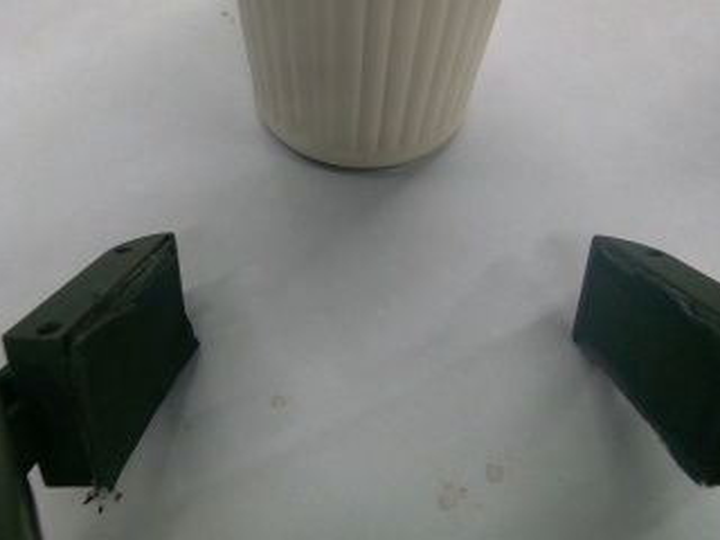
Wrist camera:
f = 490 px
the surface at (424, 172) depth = 0.12m.
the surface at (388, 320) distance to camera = 0.10m.
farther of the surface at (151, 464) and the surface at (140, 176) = The surface at (140, 176).
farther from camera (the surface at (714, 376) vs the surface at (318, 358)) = The surface at (318, 358).
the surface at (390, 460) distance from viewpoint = 0.09m.
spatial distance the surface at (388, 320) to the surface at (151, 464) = 0.05m.
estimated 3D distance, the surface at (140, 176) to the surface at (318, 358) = 0.06m.
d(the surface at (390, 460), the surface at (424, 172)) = 0.07m.
